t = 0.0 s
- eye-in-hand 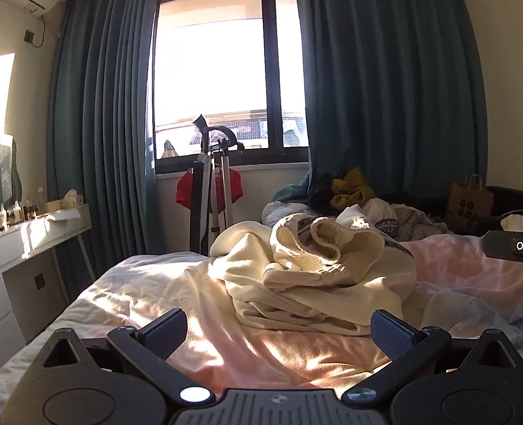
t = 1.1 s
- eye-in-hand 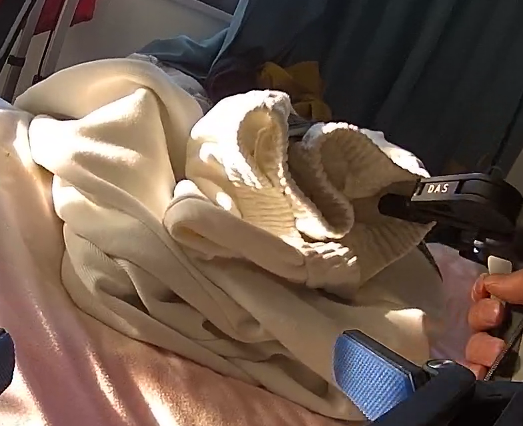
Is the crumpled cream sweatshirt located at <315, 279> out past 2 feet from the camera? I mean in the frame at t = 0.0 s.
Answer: no
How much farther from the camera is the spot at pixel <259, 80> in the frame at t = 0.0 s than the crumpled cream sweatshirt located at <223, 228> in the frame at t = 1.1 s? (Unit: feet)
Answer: 4.8 feet
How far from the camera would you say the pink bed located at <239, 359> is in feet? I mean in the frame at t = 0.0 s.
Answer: 1.1 feet
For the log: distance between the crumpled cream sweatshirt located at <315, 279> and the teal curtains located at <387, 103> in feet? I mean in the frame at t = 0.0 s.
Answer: 5.1 feet
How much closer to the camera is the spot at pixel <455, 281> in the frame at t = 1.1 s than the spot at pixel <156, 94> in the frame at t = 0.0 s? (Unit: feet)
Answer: 3.6 feet
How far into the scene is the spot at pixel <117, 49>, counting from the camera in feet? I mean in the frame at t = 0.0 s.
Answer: 5.0 feet
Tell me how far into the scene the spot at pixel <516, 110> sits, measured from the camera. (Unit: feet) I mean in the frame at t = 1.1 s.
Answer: 6.3 feet
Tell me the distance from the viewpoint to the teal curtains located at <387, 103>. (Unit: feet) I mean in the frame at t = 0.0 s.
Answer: 5.2 feet
